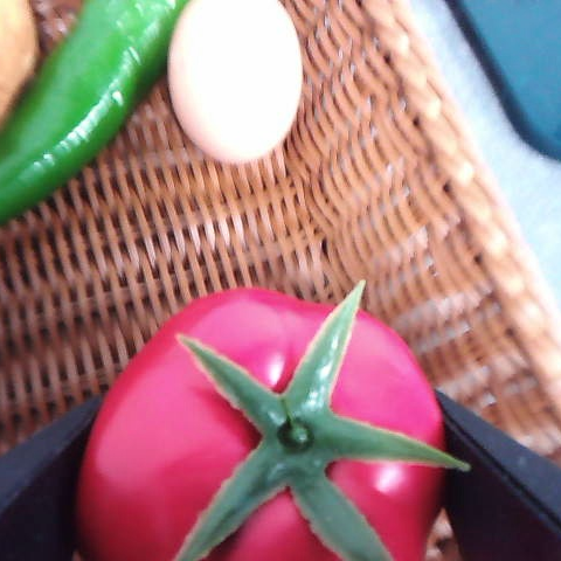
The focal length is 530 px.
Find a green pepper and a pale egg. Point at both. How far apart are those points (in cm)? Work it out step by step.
Green pepper: pixel (61, 117), depth ≈ 16.8 cm
Pale egg: pixel (236, 70), depth ≈ 16.5 cm
Gap across the image ≈ 5.7 cm
Depth gap = 16.8 - 16.5 = 0.3 cm
Distance = √(gap across the image² + depth gap²) = √(5.7² + 0.3²) = 5.7 cm
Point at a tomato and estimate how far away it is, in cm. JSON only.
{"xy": [270, 434], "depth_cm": 9.9}
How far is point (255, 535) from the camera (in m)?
0.096
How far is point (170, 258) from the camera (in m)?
0.186
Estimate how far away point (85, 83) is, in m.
0.171
